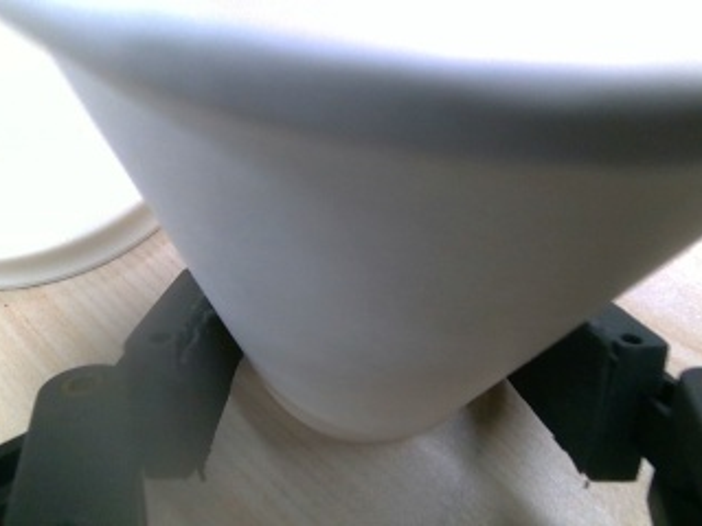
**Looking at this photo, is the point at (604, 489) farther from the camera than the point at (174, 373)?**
Yes

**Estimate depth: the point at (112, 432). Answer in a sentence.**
The point at (112, 432) appears at a camera distance of 54 millimeters.

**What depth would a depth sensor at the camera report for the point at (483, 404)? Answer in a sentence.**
The point at (483, 404) is at a depth of 105 millimeters.

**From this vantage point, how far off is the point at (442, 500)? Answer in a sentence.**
The point at (442, 500) appears at a camera distance of 95 millimeters.

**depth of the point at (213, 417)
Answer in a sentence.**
Relative to the camera, the point at (213, 417) sits at a depth of 79 millimeters.

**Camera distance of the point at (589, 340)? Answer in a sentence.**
Seen from the camera, the point at (589, 340) lies at a depth of 72 millimeters.

